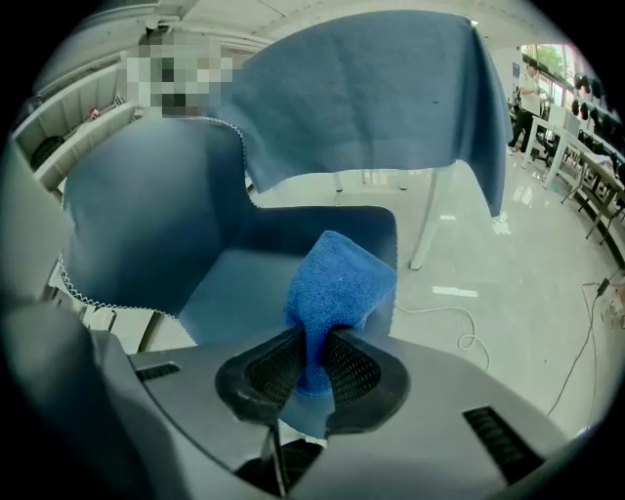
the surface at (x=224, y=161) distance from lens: 11.8 inches
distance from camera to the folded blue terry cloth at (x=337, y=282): 4.3 inches
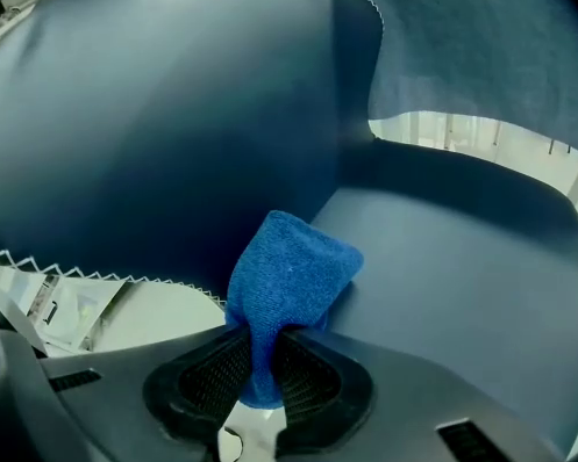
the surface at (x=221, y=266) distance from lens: 5.7 inches
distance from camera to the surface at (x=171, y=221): 4.1 inches
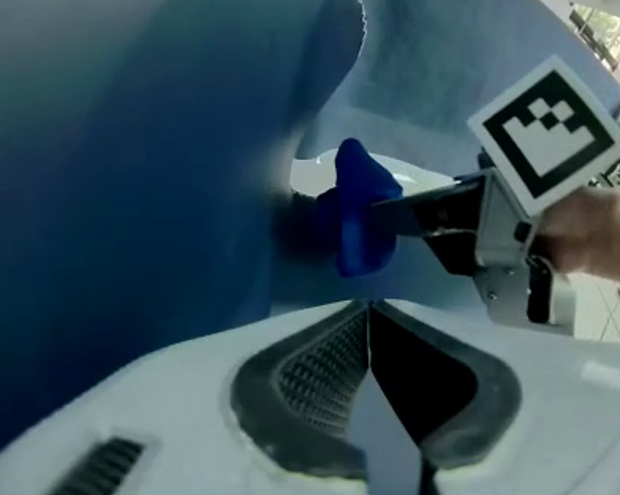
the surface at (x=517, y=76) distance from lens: 7.3 inches
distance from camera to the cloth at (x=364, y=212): 8.3 inches
